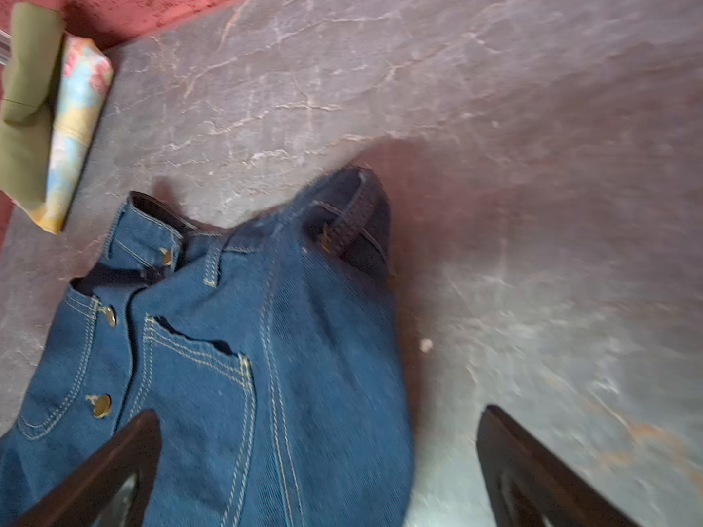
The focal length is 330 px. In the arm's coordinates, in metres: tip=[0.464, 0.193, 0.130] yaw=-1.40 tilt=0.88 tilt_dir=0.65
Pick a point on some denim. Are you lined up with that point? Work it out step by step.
Denim: pixel (250, 345)
Spot straight below the gripper: (387, 400)
Offset right in the picture ≈ -0.077 m
Offset up in the picture ≈ 0.022 m
Picture right, in the arm's axes = (cos(yaw), sin(yaw)) = (cos(-1.40), sin(-1.40)) = (0.170, -0.985)
Picture up, in the arm's axes = (-sin(yaw), cos(yaw)) = (0.985, 0.170)
Move = offset right × picture right + offset up × picture up = -0.077 × (0.170, -0.985) + 0.022 × (0.985, 0.170) = (0.009, 0.080) m
New position = tip + move = (0.464, 0.193) + (0.009, 0.080) = (0.473, 0.273) m
Length of the move = √(0.009² + 0.080²) = 0.081 m
Lined up (within 0.02 m)? 0.081 ≥ 0.02, so no
